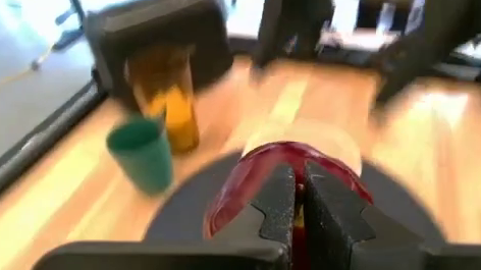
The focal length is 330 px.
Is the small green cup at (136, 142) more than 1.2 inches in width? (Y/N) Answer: Y
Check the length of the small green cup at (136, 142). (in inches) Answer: My estimate is 4.5 inches.
